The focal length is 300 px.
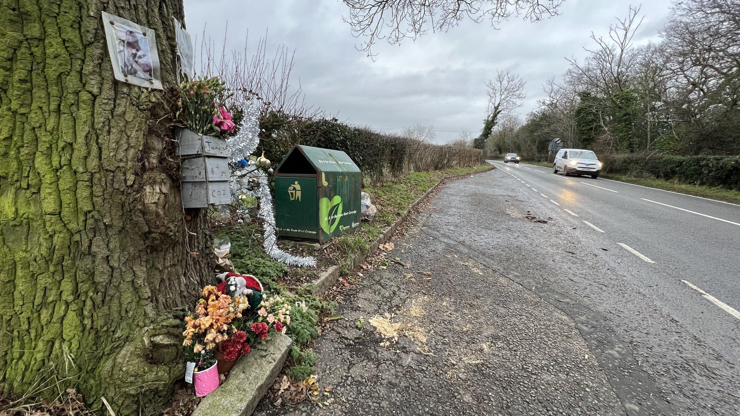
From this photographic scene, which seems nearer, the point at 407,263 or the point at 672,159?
the point at 407,263

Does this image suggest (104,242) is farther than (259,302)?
No

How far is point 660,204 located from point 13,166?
507 inches

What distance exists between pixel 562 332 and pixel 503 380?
3.24 ft

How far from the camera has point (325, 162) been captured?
3803 mm

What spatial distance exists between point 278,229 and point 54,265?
2.50 metres

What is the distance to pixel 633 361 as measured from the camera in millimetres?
2379

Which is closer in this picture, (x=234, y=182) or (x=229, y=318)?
(x=229, y=318)

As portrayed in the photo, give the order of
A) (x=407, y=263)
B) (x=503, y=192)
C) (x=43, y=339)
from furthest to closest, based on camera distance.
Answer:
(x=503, y=192) > (x=407, y=263) > (x=43, y=339)

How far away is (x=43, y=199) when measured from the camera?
1372 mm

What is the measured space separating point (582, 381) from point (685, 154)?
20.7 m

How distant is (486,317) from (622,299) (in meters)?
1.74

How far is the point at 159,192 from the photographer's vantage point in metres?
1.54

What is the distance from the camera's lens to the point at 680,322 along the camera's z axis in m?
2.94

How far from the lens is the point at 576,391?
203cm

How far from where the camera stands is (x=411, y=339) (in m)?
2.53

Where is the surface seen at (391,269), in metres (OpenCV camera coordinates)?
(0.28, 0.81, 3.98)

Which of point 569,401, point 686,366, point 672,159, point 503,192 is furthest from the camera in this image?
point 672,159

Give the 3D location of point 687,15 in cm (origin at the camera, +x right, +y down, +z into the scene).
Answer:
(1495, -905, 1432)

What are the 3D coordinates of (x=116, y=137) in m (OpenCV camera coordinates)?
(-1.22, -0.34, 1.47)

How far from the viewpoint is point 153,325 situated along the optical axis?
1.61 meters

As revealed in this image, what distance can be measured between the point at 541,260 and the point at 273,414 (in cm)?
416

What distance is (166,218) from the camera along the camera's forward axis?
5.17 feet
